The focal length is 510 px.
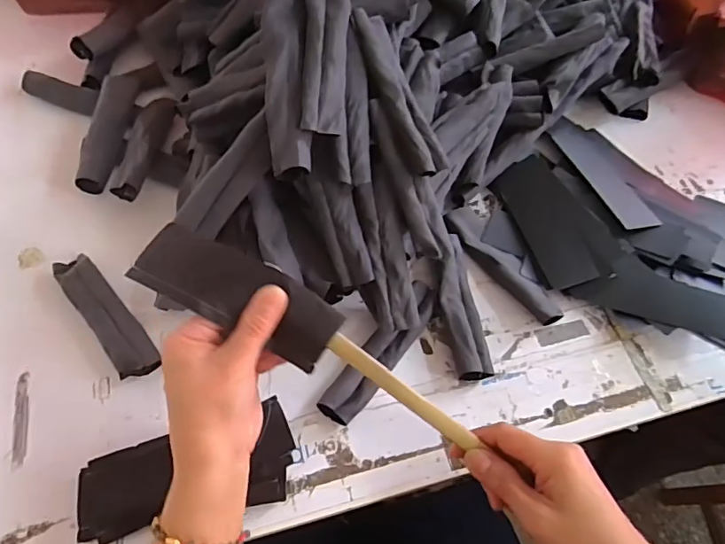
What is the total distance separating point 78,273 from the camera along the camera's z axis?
47.8 cm

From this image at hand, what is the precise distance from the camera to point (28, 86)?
60.1cm

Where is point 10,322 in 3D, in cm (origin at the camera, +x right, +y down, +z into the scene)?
(-32.2, 4.7, 46.9)

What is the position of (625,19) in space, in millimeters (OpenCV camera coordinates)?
(335, -323, 654)

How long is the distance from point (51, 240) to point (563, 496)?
0.511m

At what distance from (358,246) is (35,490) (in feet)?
1.048

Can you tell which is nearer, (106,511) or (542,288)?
(106,511)

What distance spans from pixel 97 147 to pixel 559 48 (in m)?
0.511

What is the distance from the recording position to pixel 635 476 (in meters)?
0.977

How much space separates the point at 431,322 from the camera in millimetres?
488

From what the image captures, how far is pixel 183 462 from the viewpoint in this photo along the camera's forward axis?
1.051 ft

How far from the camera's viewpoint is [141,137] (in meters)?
0.541

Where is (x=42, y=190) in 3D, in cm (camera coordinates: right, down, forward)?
(-33.9, -8.7, 54.5)

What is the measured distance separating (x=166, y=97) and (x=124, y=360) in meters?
0.320

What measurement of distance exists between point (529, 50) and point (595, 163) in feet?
0.486

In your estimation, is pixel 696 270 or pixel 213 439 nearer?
pixel 213 439

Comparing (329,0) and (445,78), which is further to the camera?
(445,78)

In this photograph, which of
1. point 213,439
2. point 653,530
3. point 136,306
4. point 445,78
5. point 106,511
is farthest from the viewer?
point 653,530

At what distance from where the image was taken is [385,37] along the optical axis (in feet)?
1.461

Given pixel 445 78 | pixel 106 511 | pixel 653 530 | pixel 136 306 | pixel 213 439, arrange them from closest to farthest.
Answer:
1. pixel 213 439
2. pixel 106 511
3. pixel 136 306
4. pixel 445 78
5. pixel 653 530

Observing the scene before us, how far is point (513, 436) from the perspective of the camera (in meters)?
0.363

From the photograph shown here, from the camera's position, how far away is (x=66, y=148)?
57.5 cm

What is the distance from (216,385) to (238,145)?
8.39 inches
